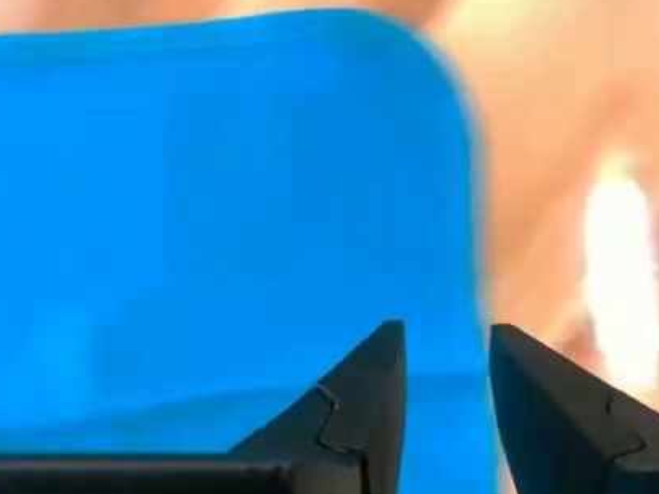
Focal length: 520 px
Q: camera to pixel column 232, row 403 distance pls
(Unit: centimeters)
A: 15.6
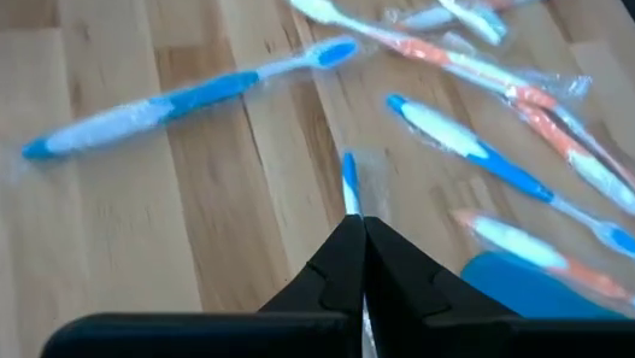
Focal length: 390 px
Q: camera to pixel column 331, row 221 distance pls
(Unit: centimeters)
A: 20.8
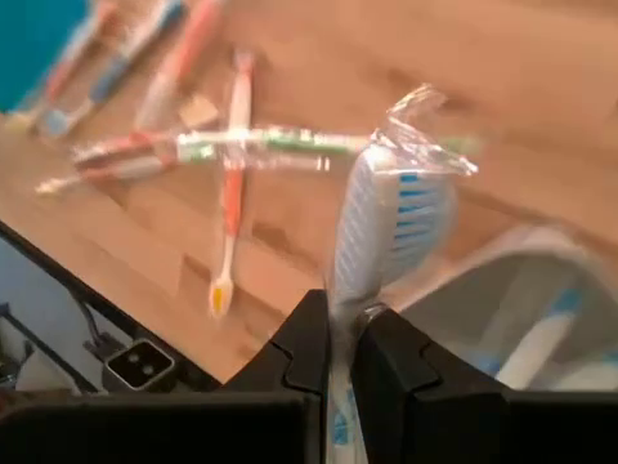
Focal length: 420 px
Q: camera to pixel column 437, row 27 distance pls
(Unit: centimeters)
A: 21.3
